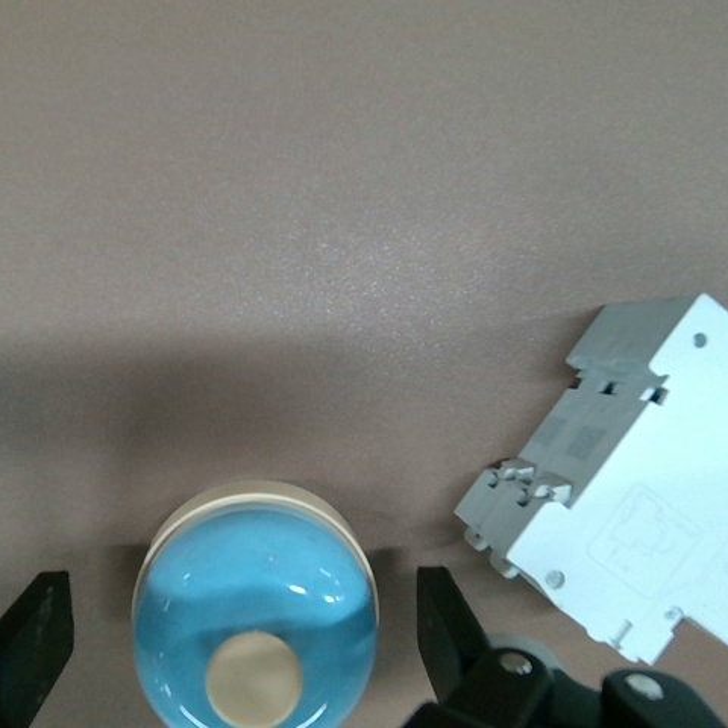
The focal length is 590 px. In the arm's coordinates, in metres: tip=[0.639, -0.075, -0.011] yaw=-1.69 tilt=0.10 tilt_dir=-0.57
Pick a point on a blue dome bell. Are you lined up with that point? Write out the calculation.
Blue dome bell: pixel (257, 616)
Spot straight below the gripper: (243, 579)
Gap right in the image ≈ 0.004 m
Gap up in the image ≈ 0.009 m (measured in the arm's xy plane; from this camera angle, the point appears below the landing spot)
Image right, in the arm's axes = (cos(yaw), sin(yaw)) = (cos(-1.69), sin(-1.69)) = (-0.119, -0.993)
Image up, in the arm's axes = (-sin(yaw), cos(yaw)) = (0.993, -0.119)
Move = gap right * image right + gap up * image up = 0.004 * (-0.119, -0.993) + 0.009 * (0.993, -0.119) = (0.008, -0.005) m
Goal = tip + move = (0.639, -0.075) + (0.008, -0.005) = (0.647, -0.080) m
Distance to move = sqrt(0.008^2 + (-0.005)^2) = 0.009 m
Lined up (within 0.02 m)? 0.009 < 0.02, so yes
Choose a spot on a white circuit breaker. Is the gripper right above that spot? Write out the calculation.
White circuit breaker: pixel (643, 486)
Spot straight below the gripper: (243, 579)
Gap right in the image ≈ 0.089 m
Gap up in the image ≈ 0.033 m
Image right, in the arm's axes = (cos(yaw), sin(yaw)) = (cos(-1.69), sin(-1.69)) = (-0.119, -0.993)
Image up, in the arm's axes = (-sin(yaw), cos(yaw)) = (0.993, -0.119)
Move = gap right * image right + gap up * image up = 0.089 * (-0.119, -0.993) + 0.033 * (0.993, -0.119) = (0.022, -0.092) m
Goal = tip + move = (0.639, -0.075) + (0.022, -0.092) = (0.661, -0.167) m
Distance to move = sqrt(0.022^2 + (-0.092)^2) = 0.095 m
Lined up (within 0.02 m)? 0.095 >= 0.02, so no
